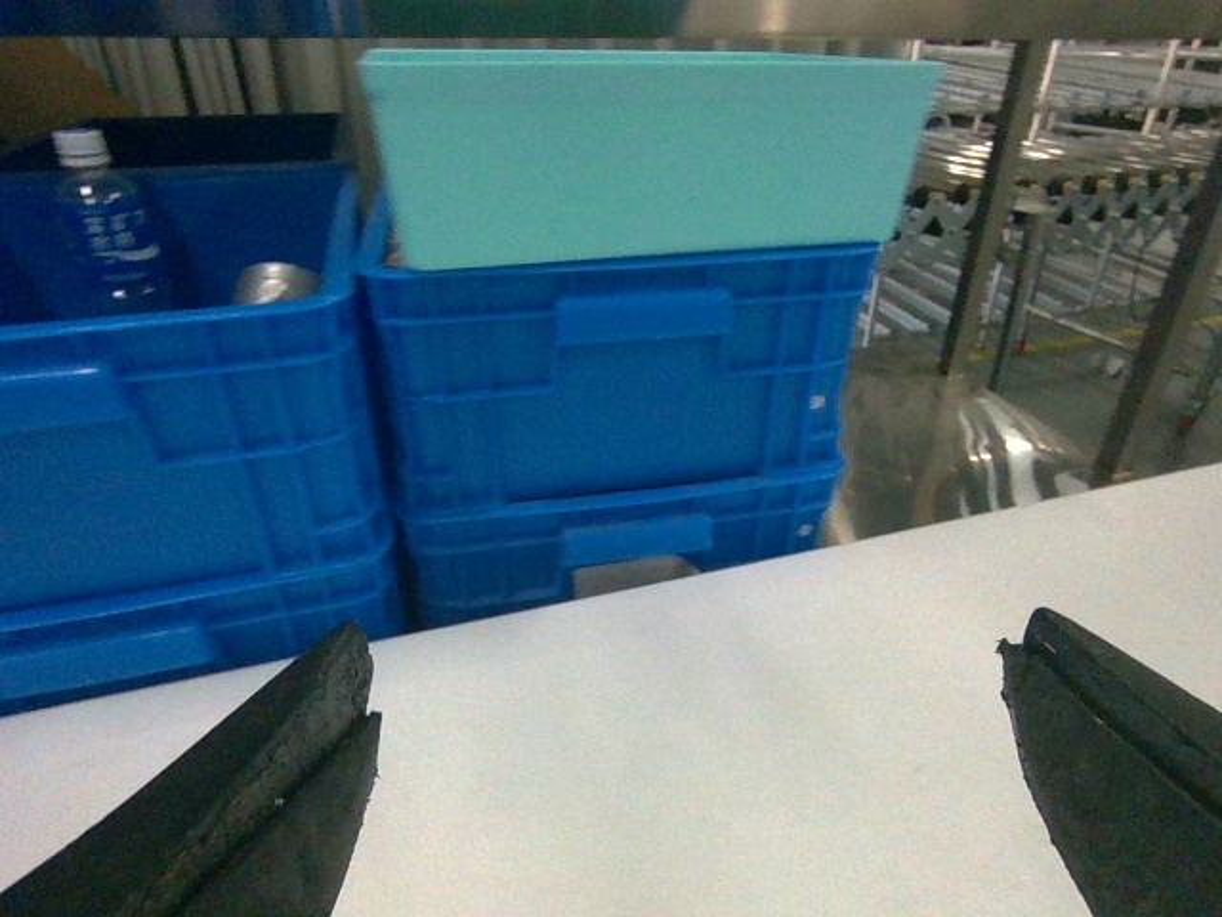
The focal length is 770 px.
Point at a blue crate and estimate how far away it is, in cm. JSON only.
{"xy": [596, 377], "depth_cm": 47.3}
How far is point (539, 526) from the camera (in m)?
0.51
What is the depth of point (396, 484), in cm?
49.7
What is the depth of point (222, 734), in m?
0.08
